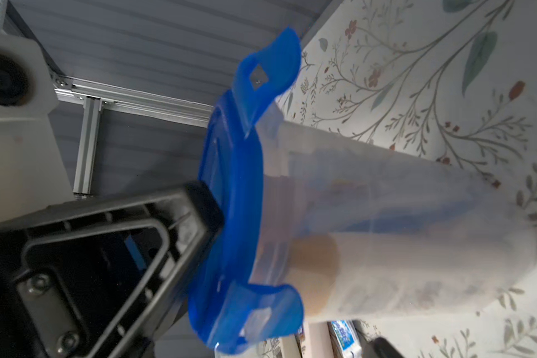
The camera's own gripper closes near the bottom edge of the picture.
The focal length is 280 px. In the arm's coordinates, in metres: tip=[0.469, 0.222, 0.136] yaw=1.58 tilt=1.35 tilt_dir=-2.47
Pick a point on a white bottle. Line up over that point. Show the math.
White bottle: pixel (313, 334)
Spot straight below the gripper: (511, 347)
Gap right in the picture ~ -0.152 m
Gap up in the picture ~ 0.002 m
Picture right, in the arm's axes = (cos(yaw), sin(yaw)) = (cos(1.58), sin(1.58)) = (-0.009, 1.000)
Picture up, in the arm's axes = (-sin(yaw), cos(yaw)) = (-1.000, -0.009)
Move = gap right * picture right + gap up * picture up = -0.152 * (-0.009, 1.000) + 0.002 * (-1.000, -0.009) = (-0.001, -0.152) m
Target = tip + move = (0.469, 0.222) + (-0.001, -0.152) = (0.468, 0.070) m
Length of the move = sqrt((-0.001)**2 + (-0.152)**2) = 0.152 m
Lined up before the move (within 0.02 m)? 0.152 >= 0.02, so no
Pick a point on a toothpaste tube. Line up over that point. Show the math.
Toothpaste tube: pixel (346, 339)
Spot straight below the gripper: (511, 347)
Gap right in the picture ~ -0.124 m
Gap up in the picture ~ -0.001 m
Picture right, in the arm's axes = (cos(yaw), sin(yaw)) = (cos(1.58), sin(1.58)) = (-0.009, 1.000)
Picture up, in the arm's axes = (-sin(yaw), cos(yaw)) = (-1.000, -0.009)
Move = gap right * picture right + gap up * picture up = -0.124 * (-0.009, 1.000) + (-0.001) * (-1.000, -0.009) = (0.002, -0.124) m
Target = tip + move = (0.469, 0.222) + (0.002, -0.124) = (0.471, 0.098) m
Length of the move = sqrt(0.002**2 + (-0.124)**2) = 0.124 m
Lined up before the move (within 0.02 m)? 0.124 >= 0.02, so no
